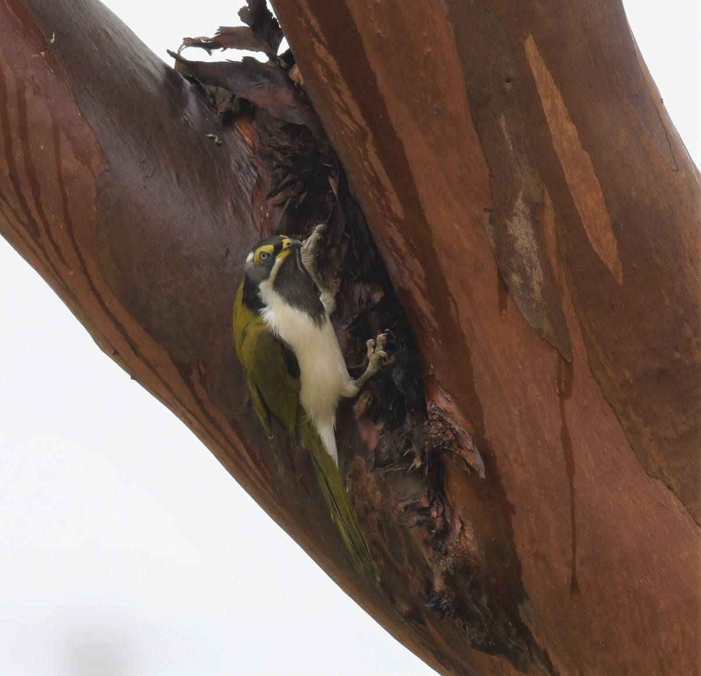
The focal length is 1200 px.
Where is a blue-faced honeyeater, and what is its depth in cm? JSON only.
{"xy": [301, 366], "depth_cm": 97.5}
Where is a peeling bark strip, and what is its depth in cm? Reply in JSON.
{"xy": [576, 165], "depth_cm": 76.9}
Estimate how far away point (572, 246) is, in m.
0.777
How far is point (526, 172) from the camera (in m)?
0.767
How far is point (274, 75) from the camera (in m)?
0.872
